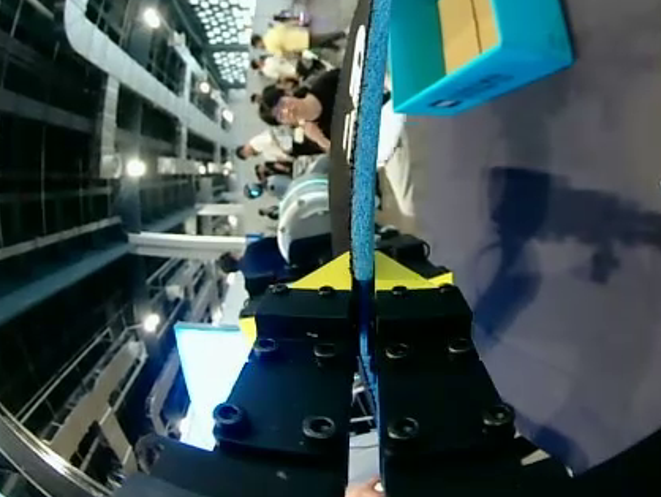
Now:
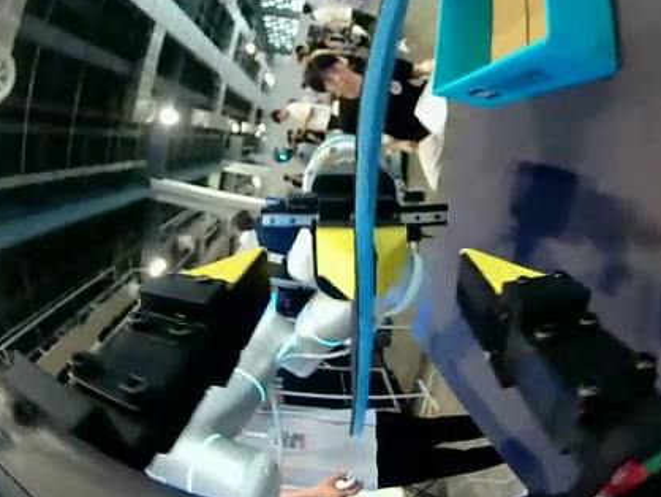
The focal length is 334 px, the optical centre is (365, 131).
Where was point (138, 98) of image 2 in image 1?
[102, 154]
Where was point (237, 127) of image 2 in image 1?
[204, 168]
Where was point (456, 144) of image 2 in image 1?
[424, 157]
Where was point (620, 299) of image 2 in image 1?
[613, 285]
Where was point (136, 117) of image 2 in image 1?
[104, 173]
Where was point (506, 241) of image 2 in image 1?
[492, 249]
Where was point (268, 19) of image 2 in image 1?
[217, 56]
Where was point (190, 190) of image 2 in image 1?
[169, 239]
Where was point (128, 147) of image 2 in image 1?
[101, 205]
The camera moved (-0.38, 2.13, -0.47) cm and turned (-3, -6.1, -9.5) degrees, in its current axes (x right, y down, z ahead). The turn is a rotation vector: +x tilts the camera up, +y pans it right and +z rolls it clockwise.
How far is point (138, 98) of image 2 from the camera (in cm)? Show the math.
In image 1: (102, 154)
Lens distortion: too large to triangulate
Depth by eye ≈ 528.9 cm
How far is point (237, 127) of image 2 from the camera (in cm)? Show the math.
In image 1: (204, 168)
Lens distortion: too large to triangulate
Depth by eye ≈ 744.2 cm
